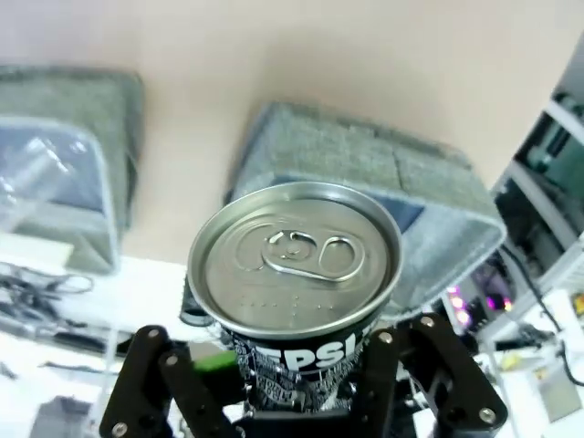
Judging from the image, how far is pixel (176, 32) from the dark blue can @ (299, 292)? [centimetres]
about 25.5 centimetres
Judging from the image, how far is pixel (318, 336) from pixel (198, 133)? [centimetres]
about 27.4 centimetres
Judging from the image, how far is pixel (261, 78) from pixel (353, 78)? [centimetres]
about 8.4 centimetres
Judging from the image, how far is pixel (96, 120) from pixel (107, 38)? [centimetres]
about 9.7 centimetres
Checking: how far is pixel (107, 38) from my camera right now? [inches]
about 9.0 inches
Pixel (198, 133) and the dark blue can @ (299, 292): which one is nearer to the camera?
the dark blue can @ (299, 292)
